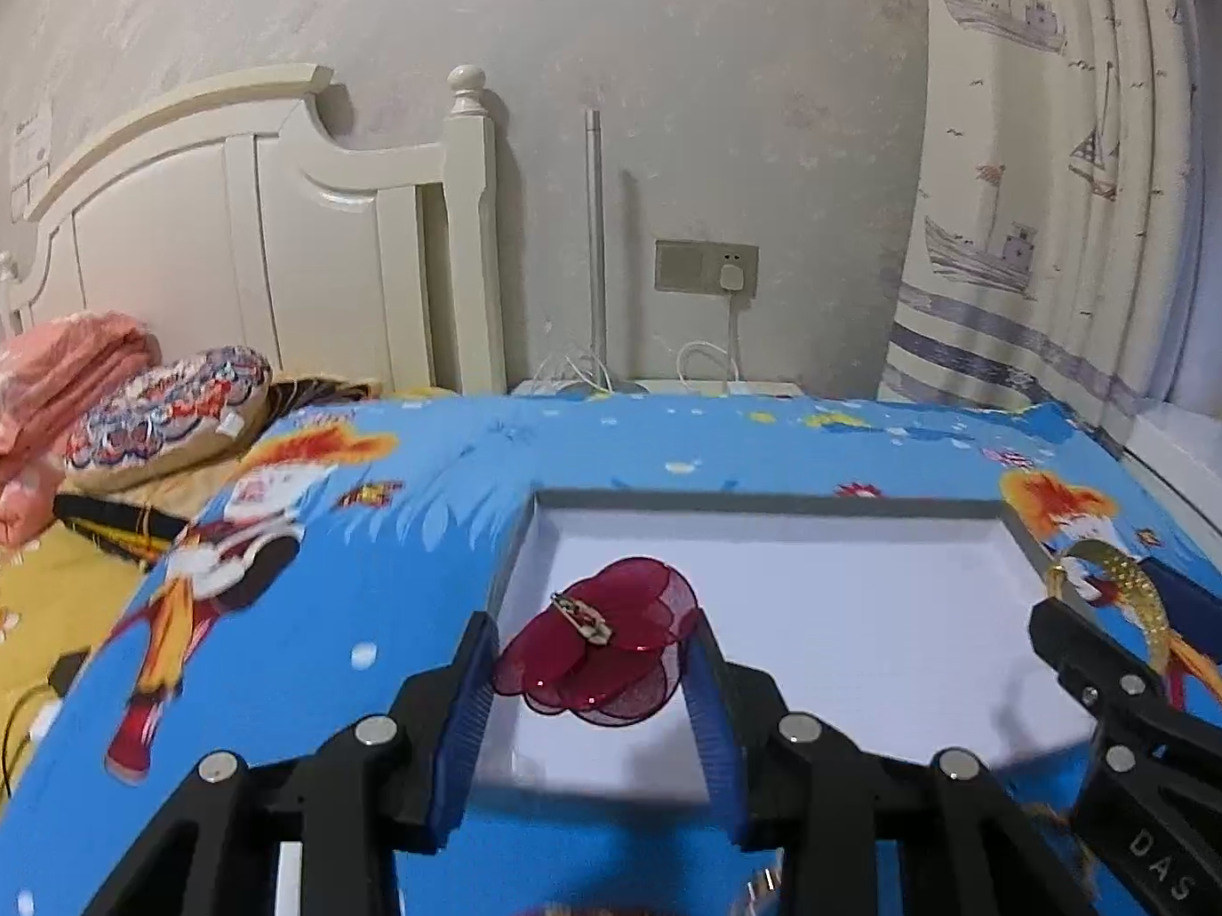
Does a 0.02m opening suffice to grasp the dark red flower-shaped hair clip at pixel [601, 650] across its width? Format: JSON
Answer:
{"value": false}
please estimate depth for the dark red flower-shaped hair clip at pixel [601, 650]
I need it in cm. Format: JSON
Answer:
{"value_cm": 10}
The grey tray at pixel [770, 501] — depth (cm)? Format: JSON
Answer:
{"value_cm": 28}
